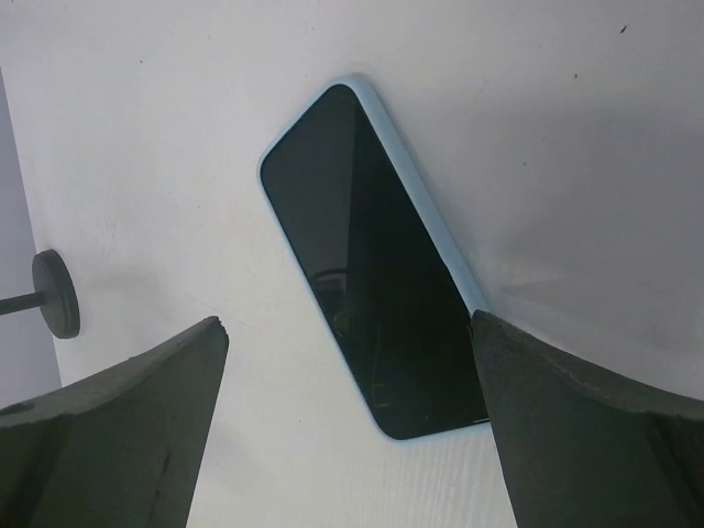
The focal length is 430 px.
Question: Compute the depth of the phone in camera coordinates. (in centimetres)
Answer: 17.4 centimetres

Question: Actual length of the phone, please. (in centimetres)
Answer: 14.6 centimetres

